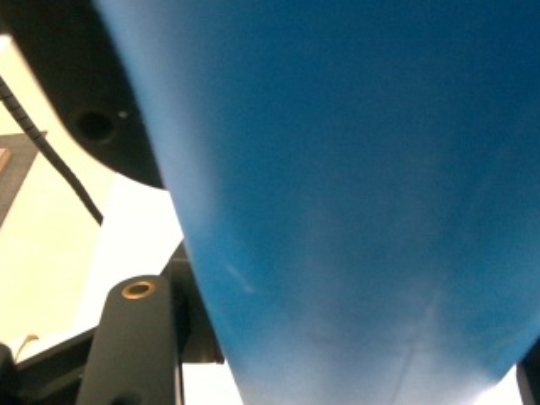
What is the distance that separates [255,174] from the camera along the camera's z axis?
0.136 ft

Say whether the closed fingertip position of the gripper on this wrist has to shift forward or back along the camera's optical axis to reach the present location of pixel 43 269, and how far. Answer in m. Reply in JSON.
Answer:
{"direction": "forward", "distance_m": 1.248}

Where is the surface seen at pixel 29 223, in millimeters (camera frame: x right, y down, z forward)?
(-947, 83, 1515)

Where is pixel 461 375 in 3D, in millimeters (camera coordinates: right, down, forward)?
(35, 32, 65)

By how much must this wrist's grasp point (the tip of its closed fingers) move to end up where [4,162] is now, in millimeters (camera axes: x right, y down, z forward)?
(-1230, -188, 1651)

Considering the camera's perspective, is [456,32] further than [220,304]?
No

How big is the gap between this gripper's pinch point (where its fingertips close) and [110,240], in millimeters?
257

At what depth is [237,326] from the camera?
0.067 meters

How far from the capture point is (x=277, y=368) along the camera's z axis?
6.9cm

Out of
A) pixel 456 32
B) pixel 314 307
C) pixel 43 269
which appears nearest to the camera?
pixel 456 32

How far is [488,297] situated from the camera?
5.0cm

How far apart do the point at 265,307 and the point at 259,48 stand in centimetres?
3.9

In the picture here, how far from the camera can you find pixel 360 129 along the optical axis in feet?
0.115

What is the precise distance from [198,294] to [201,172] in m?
0.045

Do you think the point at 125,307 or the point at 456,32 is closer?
the point at 456,32

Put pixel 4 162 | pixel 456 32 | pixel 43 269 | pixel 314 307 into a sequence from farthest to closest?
1. pixel 4 162
2. pixel 43 269
3. pixel 314 307
4. pixel 456 32

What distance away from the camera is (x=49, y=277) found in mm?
1334

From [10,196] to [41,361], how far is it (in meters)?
1.865

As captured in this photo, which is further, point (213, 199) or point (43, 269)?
point (43, 269)

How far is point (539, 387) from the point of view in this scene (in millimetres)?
66

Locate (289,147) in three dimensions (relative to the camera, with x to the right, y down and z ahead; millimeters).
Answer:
(2, -6, 38)

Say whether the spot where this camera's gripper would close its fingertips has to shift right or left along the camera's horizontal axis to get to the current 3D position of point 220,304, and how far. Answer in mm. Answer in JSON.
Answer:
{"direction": "left", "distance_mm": 26}

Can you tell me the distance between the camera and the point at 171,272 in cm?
8.4

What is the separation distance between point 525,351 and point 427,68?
6.6cm

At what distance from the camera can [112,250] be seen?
1.023 feet

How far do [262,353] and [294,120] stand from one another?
48 mm

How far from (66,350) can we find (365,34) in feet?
0.247
